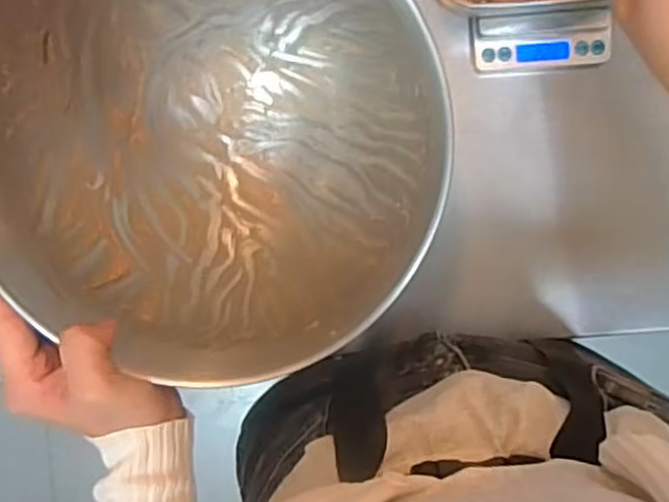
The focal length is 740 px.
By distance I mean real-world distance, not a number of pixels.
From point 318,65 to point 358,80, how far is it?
1.44 inches

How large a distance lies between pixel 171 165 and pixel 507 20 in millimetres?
282

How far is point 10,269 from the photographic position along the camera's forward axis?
39.3cm

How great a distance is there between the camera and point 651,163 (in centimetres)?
63.5

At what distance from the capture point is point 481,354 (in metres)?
0.509

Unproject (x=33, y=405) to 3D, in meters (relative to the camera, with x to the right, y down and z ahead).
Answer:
(-0.152, 0.080, 0.376)

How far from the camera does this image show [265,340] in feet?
1.545

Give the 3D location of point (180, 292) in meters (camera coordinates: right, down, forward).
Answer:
(-0.110, 0.032, 0.536)

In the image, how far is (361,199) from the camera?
1.796 ft

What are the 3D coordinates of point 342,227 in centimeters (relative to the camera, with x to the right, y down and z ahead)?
(0.7, -1.6, 55.4)

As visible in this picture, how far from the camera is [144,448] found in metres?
0.390

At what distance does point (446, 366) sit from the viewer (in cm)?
48.7

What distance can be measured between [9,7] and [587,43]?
40.9 cm

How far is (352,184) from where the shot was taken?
560 mm

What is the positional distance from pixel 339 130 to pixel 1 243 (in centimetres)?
26.1

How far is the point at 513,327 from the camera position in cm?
64.6
